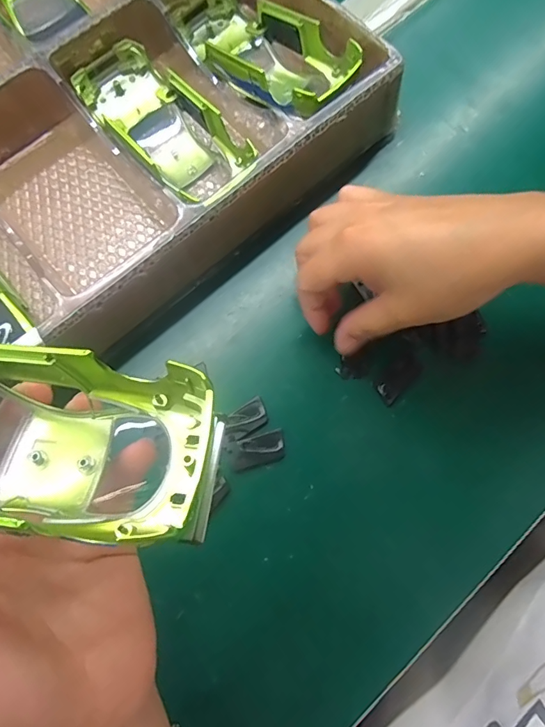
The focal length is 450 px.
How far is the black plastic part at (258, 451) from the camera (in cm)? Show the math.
Opposite edges: (232, 458), (284, 443)
True size: about 3.2 cm
Apparent size = sqrt((284 - 232)^2 + (458 - 443)^2) = 54 px
Depth = focal length * true size / apparent size = 450 * 3.2 / 54 = 26.7 cm
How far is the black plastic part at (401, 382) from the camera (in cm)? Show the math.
Opposite edges: (417, 354), (379, 396)
True size: about 3.5 cm
Apparent size = sqrt((417 - 379)^2 + (396 - 354)^2) = 57 px
Depth = focal length * true size / apparent size = 450 * 3.5 / 57 = 27.6 cm
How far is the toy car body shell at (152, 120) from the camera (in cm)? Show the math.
Opposite edges: (94, 60), (231, 188)
True size: about 12.0 cm
Apparent size = sqrt((231 - 94)^2 + (188 - 60)^2) = 187 px
Depth = focal length * true size / apparent size = 450 * 12.0 / 187 = 28.9 cm
